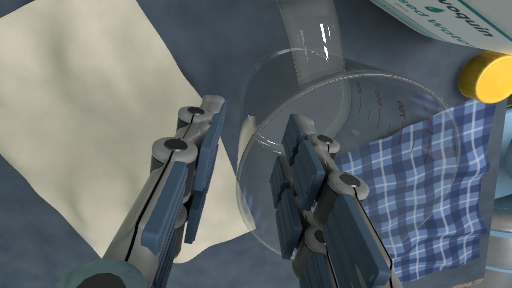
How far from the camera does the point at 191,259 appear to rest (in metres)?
0.366

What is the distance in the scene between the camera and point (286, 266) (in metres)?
0.390

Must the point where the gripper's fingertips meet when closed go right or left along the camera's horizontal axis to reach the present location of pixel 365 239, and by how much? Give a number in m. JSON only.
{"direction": "right", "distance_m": 0.033}

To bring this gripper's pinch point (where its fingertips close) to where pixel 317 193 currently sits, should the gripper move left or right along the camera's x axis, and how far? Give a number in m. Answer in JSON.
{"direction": "right", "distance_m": 0.029}

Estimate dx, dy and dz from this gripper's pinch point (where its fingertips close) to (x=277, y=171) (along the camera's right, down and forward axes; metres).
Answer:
(0.015, 0.007, 0.012)

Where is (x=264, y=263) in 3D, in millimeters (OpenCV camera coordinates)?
(12, 163, 383)

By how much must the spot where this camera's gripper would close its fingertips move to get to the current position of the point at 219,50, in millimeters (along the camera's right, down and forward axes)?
(-29, -91, 101)

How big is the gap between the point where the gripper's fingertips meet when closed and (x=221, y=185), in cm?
17.4

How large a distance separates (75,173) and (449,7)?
33.3 centimetres

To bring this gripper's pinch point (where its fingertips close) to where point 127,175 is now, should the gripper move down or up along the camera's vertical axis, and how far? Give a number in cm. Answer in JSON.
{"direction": "down", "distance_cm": 2.5}

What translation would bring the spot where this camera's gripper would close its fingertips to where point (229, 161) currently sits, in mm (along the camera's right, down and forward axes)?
(-25, 11, 154)

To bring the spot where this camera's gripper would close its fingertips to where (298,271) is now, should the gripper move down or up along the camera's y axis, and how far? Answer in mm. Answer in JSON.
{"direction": "down", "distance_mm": 44}

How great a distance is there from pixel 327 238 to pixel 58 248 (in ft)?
1.202

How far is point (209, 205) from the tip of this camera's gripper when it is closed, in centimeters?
19.3

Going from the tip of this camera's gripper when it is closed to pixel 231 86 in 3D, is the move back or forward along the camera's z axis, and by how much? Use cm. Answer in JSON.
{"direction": "forward", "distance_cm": 11.7}

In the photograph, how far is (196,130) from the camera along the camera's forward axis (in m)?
0.111

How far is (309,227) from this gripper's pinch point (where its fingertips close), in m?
0.048

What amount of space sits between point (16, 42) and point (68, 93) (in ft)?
0.170

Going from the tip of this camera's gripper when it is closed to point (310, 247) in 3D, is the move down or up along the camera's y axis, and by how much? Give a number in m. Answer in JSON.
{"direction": "down", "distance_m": 0.032}

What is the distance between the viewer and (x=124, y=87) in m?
0.255
